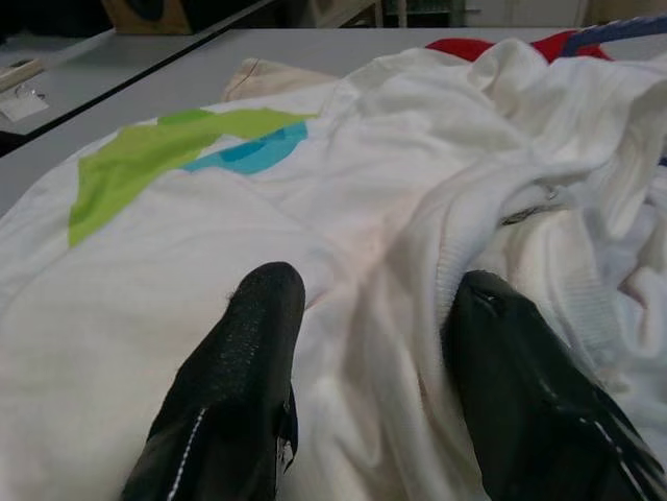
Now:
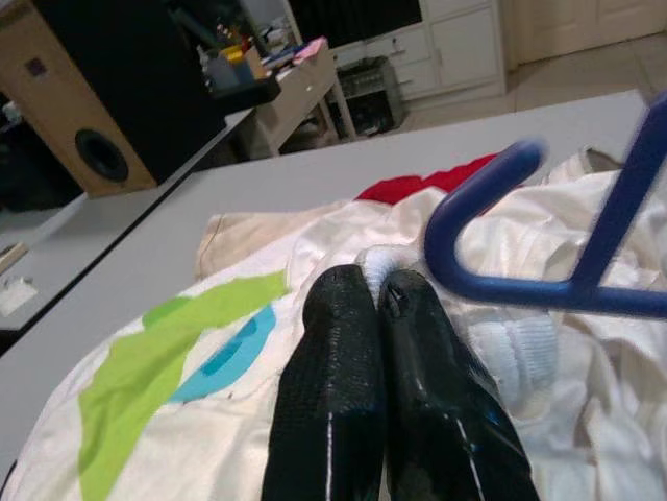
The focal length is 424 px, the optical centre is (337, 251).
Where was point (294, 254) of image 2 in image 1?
[334, 95]
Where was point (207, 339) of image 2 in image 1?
[227, 142]
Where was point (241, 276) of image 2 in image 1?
[271, 107]
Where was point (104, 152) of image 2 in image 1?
out of view
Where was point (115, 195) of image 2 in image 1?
[145, 35]
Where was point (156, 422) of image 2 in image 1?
[164, 180]
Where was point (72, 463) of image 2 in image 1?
[63, 214]
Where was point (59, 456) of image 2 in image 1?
[51, 207]
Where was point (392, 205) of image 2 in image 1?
[461, 58]
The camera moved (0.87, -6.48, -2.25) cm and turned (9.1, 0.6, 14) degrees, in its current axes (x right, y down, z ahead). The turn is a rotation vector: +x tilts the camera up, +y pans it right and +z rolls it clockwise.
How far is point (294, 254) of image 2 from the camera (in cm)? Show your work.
In image 1: (334, 95)
Lens distortion: small
Without the rotation = (334, 95) rotated by (-9.1, -0.6, -14) degrees = (302, 173)
Disparity in y = 173 - 254 = -81 px
Pixels from centre = 173 - 251 = -78 px
Depth = (focal length × move down - pixels from centre × move ahead) / disparity = (424 × (-6.48) - (-78) × (-2.25)) / (-81) = (-2747.52 - 175.5) / (-81) = -2923.02 / (-81) = 36.1 cm
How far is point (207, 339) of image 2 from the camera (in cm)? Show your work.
In image 1: (227, 142)
Lens distortion: small
Without the rotation = (227, 142) rotated by (-9.1, -0.6, -14) degrees = (210, 240)
Disparity in y = 240 - 339 = -99 px
Pixels from centre = 240 - 251 = -11 px
Depth = (focal length × move down - pixels from centre × move ahead) / disparity = (424 × (-6.48) - (-11) × (-2.25)) / (-99) = (-2747.52 - 24.75) / (-99) = -2772.27 / (-99) = 28.0 cm
